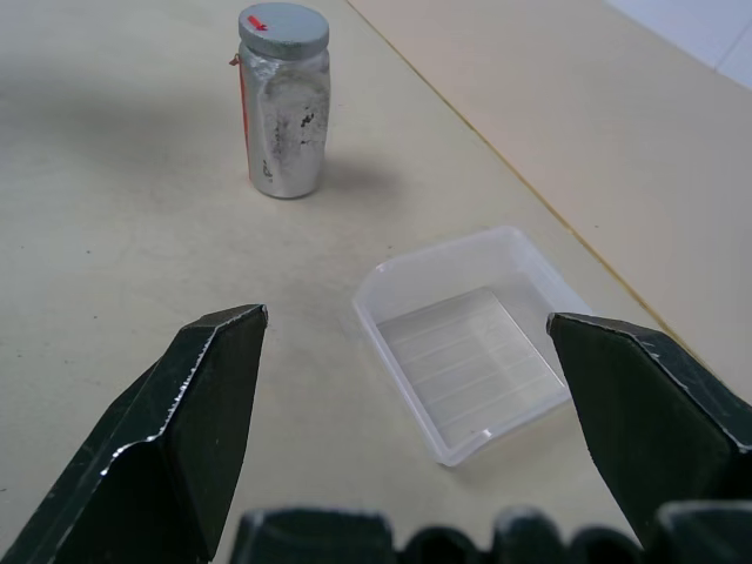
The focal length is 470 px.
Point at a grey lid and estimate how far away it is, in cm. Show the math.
Location: (294, 32)
Edges: (240, 31), (328, 31)
Size in pixels = 328 − 240 = 88 px
Physical size ≈ 4.7 cm
Depth = focal length × physical size ÷ size in pixels = 470 × 4.7 ÷ 88 = 25.1 cm
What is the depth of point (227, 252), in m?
0.276
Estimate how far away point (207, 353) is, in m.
0.071
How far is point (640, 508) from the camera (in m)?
0.072
